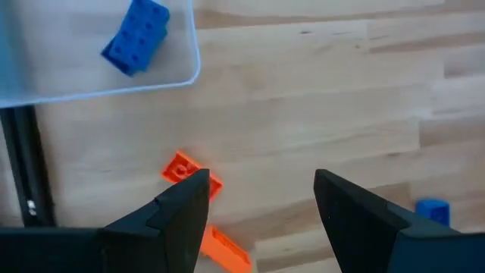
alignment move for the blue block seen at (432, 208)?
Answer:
Move the gripper 241 mm right and 143 mm down.
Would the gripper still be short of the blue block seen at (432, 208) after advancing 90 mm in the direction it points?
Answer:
yes
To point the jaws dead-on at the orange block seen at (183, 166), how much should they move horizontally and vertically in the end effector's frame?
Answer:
The in-plane displacement from the gripper axis to the orange block seen at (183, 166) amounts to 78 mm left and 66 mm down.
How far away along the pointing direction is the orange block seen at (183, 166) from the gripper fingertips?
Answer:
About 149 mm.
